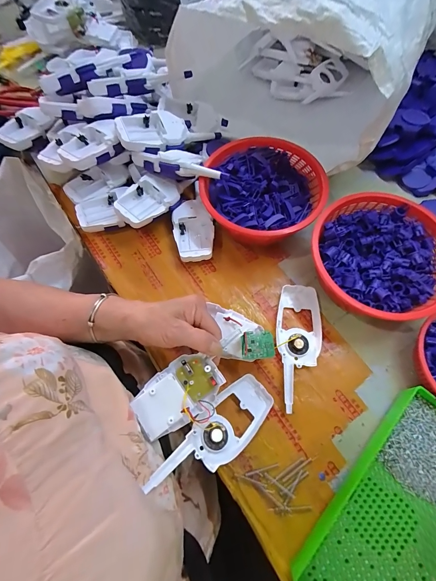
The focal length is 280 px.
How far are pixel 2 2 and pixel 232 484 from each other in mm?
1038

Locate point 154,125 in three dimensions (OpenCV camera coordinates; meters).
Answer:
(-0.100, -0.263, 0.445)

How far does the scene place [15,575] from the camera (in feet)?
0.53

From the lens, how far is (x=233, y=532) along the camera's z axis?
0.40 m

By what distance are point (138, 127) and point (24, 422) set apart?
417 millimetres

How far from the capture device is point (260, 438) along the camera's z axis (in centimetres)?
35.1

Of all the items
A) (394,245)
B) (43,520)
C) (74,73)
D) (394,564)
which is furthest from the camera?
(74,73)

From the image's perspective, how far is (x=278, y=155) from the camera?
44.6cm

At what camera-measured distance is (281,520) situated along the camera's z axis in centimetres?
32.0

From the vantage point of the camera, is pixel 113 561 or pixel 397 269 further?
pixel 397 269

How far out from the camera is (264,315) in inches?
16.10

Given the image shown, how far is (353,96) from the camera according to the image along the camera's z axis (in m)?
0.59

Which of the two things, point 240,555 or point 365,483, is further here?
point 240,555

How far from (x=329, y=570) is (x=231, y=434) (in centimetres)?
16.0

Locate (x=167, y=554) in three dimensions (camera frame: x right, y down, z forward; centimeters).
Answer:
(-4.2, 22.1, 24.6)

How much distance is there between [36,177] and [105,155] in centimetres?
28.4

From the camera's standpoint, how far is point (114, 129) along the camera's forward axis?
41.7 cm

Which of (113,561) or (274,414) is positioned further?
(274,414)

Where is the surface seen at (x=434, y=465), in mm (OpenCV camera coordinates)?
(241, 193, 316)

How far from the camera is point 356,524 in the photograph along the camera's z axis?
0.31m

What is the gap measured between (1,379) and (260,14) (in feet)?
1.50

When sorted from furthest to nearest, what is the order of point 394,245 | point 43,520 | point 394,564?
point 394,245 > point 394,564 > point 43,520

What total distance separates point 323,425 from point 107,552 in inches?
10.30
